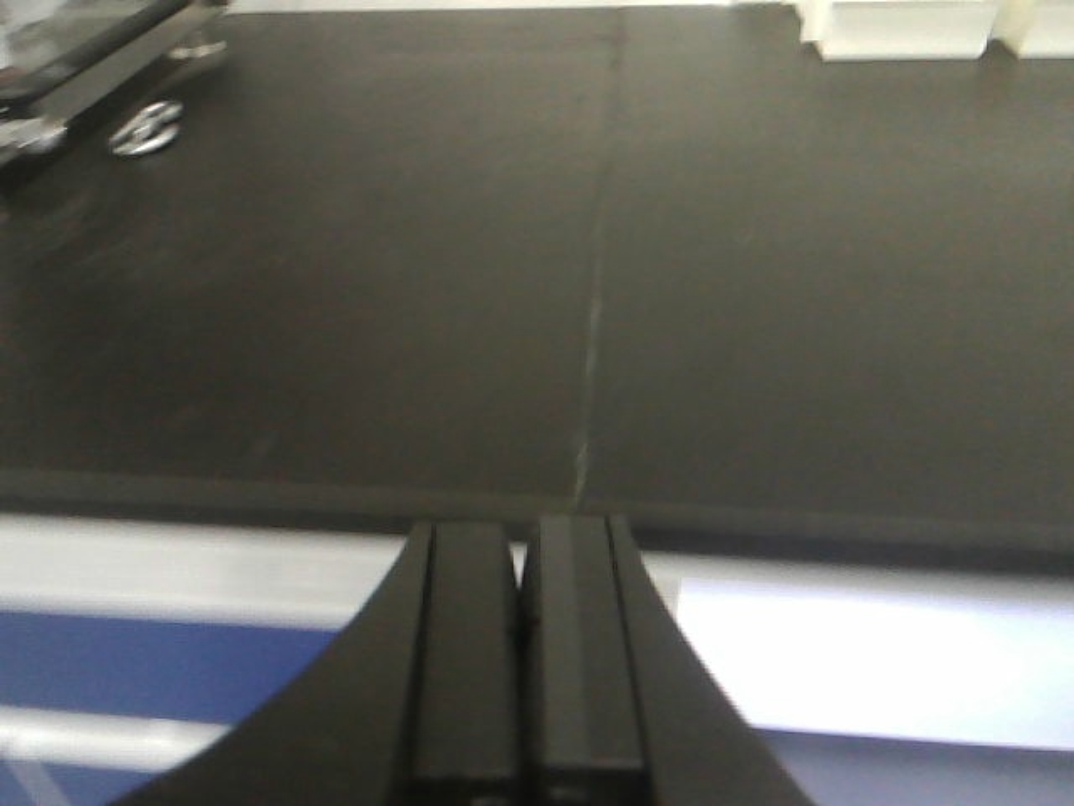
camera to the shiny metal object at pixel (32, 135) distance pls 52.3 centimeters
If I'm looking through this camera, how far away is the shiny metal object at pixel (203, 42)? 79.0 centimeters
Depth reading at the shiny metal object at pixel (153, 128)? 65.7 centimeters
